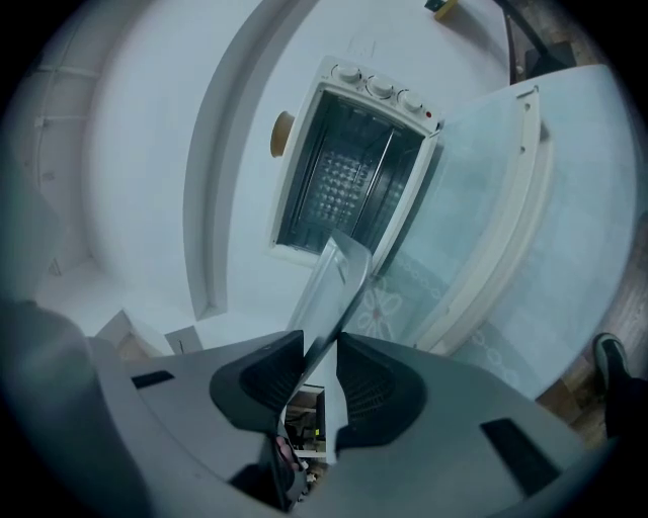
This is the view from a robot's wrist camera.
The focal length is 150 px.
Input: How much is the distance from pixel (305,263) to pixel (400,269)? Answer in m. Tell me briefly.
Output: The estimated distance from pixel (400,269) to pixel (305,263) is 0.189 meters.
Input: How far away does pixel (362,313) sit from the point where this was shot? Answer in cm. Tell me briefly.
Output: From where the picture was taken, pixel (362,313) is about 32.7 centimeters away.
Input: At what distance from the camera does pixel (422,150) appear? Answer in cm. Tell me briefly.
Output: From the lens, pixel (422,150) is about 23.0 centimeters away.
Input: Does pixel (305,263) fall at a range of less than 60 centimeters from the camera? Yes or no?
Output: yes
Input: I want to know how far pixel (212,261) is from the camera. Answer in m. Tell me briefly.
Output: Relative to the camera, pixel (212,261) sits at a depth of 0.705 meters.
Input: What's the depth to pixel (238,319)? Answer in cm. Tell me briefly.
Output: From the viewpoint of this photo, pixel (238,319) is 88.8 centimeters away.
